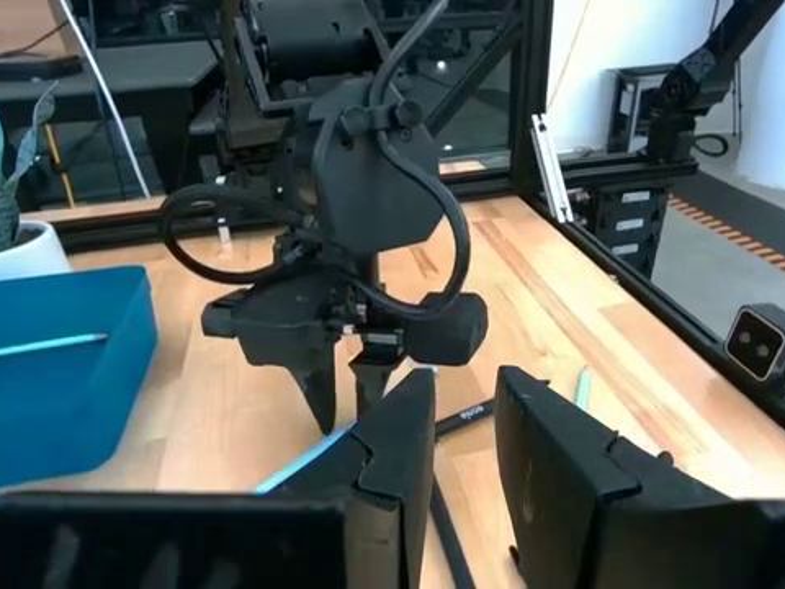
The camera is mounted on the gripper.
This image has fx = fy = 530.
gripper advance to level with the blue tray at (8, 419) (millimeters) = 176
side offset from the fingertips to the blue tray (millimeters; use signs: + is right) = -259
